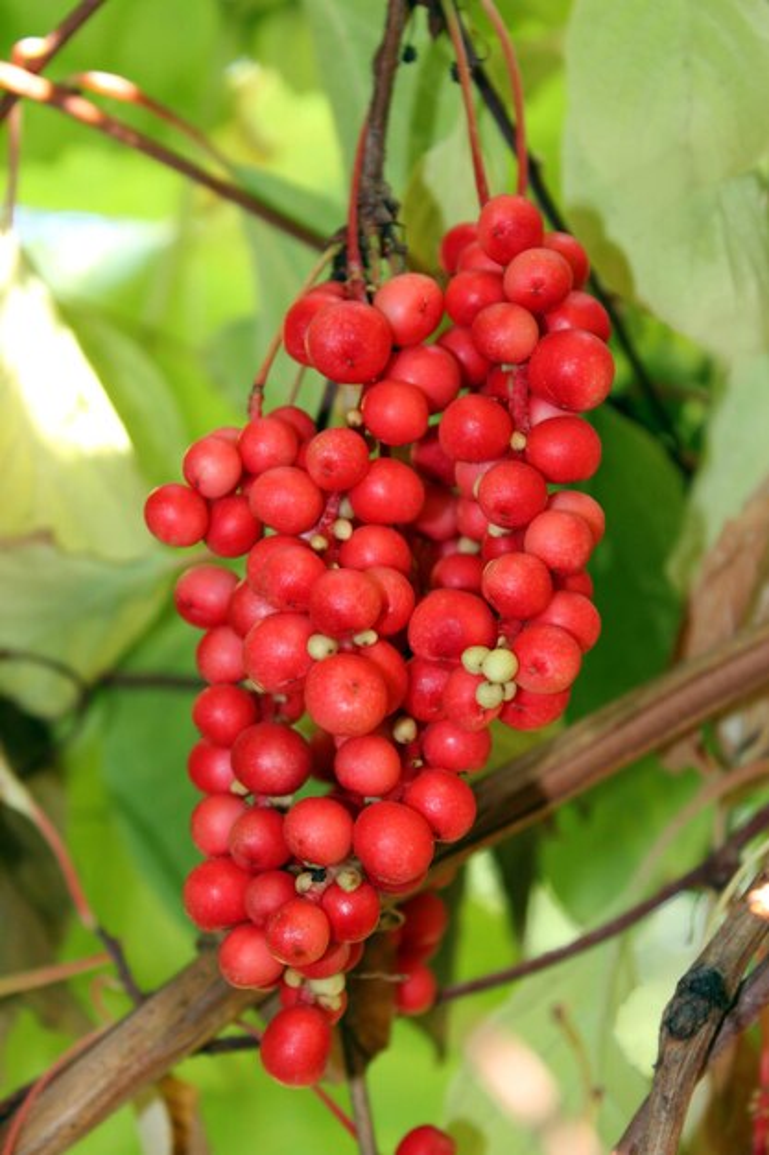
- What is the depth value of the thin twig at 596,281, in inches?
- 10.4 inches.
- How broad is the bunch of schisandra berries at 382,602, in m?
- Best guess: 0.037 meters.
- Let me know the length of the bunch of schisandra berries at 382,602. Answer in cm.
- Somewhere around 7.6 centimeters.
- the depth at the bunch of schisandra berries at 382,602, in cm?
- It's about 18.2 centimeters away.
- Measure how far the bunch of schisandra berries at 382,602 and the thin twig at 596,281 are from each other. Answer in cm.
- I'd say 9.4 centimeters.
